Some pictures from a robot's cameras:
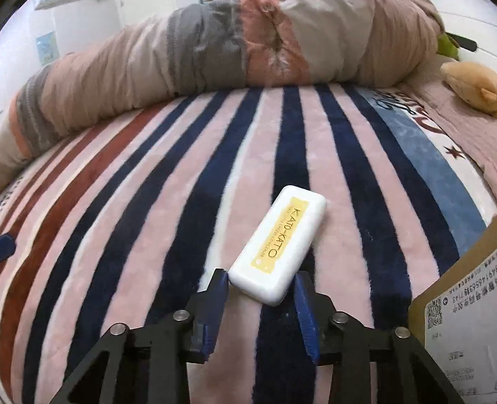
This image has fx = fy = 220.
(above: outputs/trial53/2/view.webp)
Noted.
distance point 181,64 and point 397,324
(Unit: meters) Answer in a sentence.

My estimate is 0.487 meters.

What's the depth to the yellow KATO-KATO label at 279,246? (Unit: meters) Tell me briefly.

Somewhere near 0.123 meters.

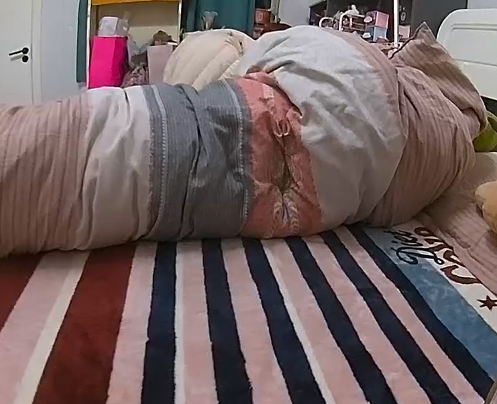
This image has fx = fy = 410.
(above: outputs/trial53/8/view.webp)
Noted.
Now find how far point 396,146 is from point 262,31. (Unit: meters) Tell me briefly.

Looks like 2.420 meters.

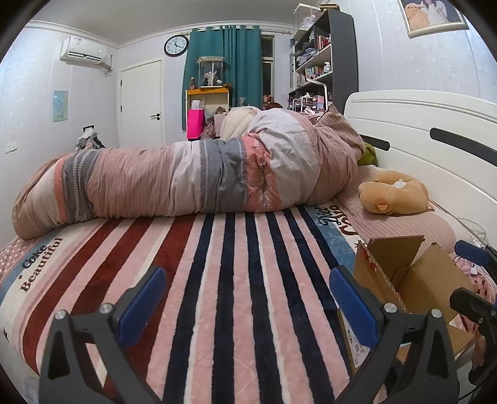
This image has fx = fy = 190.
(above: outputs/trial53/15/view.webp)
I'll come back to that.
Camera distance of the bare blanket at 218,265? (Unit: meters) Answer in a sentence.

The depth is 0.440 meters.

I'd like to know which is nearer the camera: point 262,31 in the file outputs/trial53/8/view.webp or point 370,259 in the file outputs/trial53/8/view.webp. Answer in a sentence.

Pretty sure it's point 370,259 in the file outputs/trial53/8/view.webp.

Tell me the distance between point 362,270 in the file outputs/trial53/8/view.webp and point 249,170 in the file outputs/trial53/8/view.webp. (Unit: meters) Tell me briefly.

Just about 0.226 meters.

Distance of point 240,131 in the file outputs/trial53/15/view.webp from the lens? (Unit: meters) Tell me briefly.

Depth: 1.764 meters.

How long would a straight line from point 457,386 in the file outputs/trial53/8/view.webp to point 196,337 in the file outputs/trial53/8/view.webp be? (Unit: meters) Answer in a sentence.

I'd say 0.287 meters.

